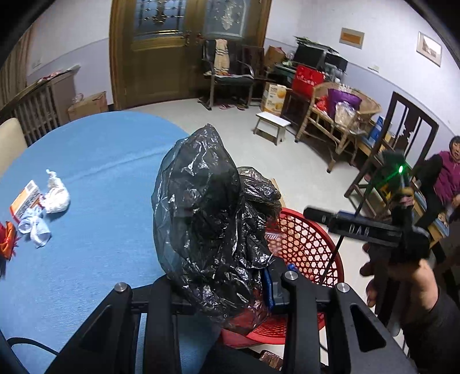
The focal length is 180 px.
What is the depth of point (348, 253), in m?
0.920
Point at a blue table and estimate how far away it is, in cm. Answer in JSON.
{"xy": [95, 160], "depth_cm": 29.1}
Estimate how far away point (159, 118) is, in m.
0.437
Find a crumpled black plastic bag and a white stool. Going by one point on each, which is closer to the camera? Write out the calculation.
Crumpled black plastic bag: pixel (207, 218), depth ≈ 7.6 cm
White stool: pixel (273, 121), depth ≈ 150.2 cm
Depths: 7.6 < 150.2
Closer: crumpled black plastic bag
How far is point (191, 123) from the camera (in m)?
1.753
